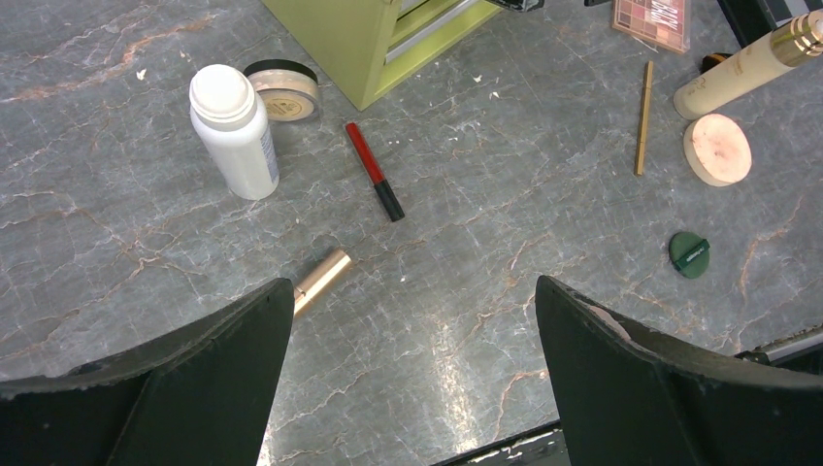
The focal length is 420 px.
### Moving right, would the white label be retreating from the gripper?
No

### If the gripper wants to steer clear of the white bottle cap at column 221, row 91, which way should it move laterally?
Right

